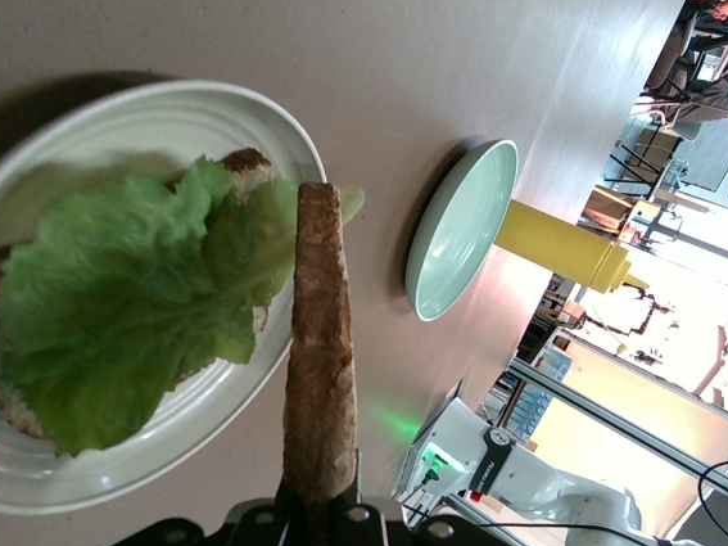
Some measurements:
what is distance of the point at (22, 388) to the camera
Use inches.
About 6.8 in.
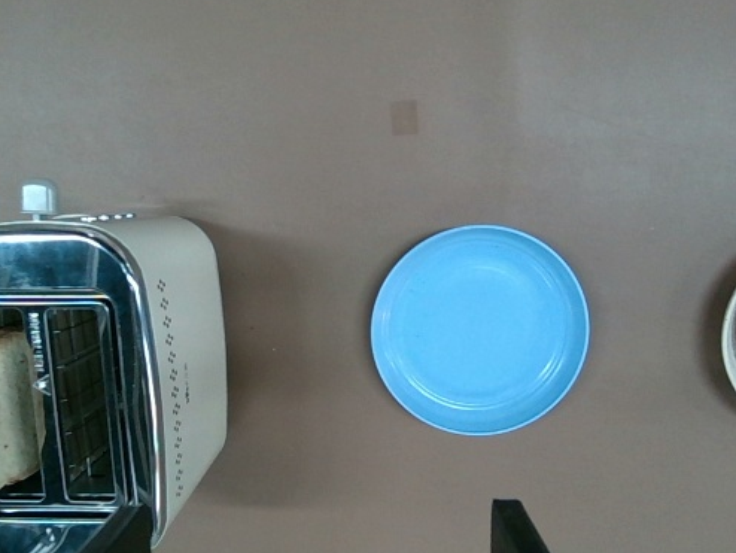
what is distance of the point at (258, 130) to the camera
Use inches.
About 21.0 in.
